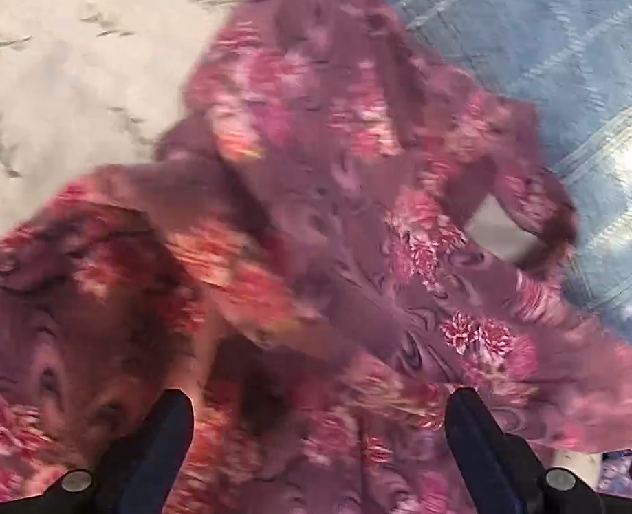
> What is the distance between the camera and pixel (x=619, y=150)? Tell me briefly.
The distance between the lens and pixel (x=619, y=150) is 9.6 inches.
> What's the z-distance of pixel (x=560, y=501) from the camera? Tell me briefly.
Pixel (x=560, y=501) appears at a camera distance of 2.4 inches.
> Say which is nearer to the lens: pixel (x=426, y=12) or pixel (x=144, y=135). Tell me briefly.
Out of pixel (x=426, y=12) and pixel (x=144, y=135), closest to the camera is pixel (x=144, y=135).
